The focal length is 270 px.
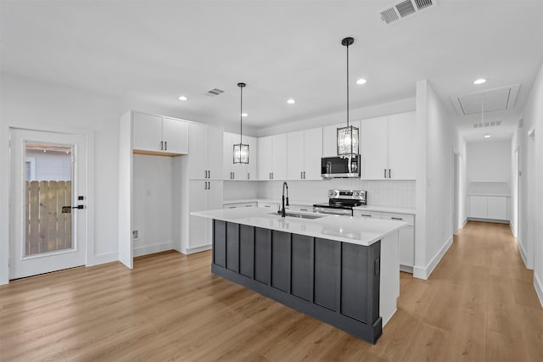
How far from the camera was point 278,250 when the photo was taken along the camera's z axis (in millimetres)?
3062

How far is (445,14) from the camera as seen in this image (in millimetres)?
2240

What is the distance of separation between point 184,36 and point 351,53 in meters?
1.76

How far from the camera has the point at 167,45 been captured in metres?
2.79

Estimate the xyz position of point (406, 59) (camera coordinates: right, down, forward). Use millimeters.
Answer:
(1563, -1401, 3092)

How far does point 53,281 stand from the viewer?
11.8ft

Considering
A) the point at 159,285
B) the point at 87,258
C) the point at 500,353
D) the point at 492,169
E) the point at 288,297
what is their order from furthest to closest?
the point at 492,169, the point at 87,258, the point at 159,285, the point at 288,297, the point at 500,353

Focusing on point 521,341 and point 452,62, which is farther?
point 452,62

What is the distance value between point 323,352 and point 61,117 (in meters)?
4.63

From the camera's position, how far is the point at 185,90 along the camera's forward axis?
4.18 meters

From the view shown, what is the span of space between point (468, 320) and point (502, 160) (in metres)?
8.51

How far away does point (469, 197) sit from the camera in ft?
29.5

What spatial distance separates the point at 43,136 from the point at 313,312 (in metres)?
4.35

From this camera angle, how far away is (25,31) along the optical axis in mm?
2537

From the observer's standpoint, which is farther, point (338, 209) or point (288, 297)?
point (338, 209)

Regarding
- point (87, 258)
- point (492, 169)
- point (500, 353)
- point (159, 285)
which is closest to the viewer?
point (500, 353)

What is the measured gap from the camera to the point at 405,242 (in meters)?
3.95

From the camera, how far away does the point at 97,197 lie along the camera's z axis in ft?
14.2

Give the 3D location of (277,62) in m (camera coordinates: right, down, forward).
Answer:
(0.07, -1.41, 3.18)

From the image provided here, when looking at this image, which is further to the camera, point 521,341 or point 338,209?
point 338,209

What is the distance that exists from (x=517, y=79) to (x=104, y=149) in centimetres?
614

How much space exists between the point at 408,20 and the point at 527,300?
3.35 m

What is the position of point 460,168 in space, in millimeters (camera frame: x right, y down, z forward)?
(5171, -349, 7332)
